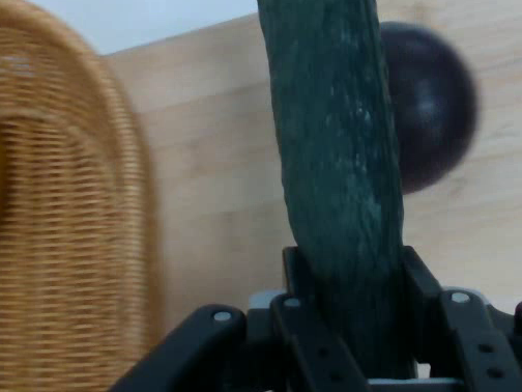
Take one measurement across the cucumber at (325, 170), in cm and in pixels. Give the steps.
Physical size: about 3.3 cm
Edges: (281, 177), (397, 159)
Size in the image = sqrt((397 - 281)^2 + (177 - 159)^2) = 117 px
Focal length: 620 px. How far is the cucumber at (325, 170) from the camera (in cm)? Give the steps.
Distance from the camera = focal length * physical size / size in the image = 620 * 3.3 / 117 = 17.5 cm
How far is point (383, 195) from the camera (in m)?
0.17
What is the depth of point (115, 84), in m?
0.35
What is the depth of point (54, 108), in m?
0.39
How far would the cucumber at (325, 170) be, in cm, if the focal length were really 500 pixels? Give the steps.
Distance from the camera = focal length * physical size / size in the image = 500 * 3.3 / 117 = 14.1 cm
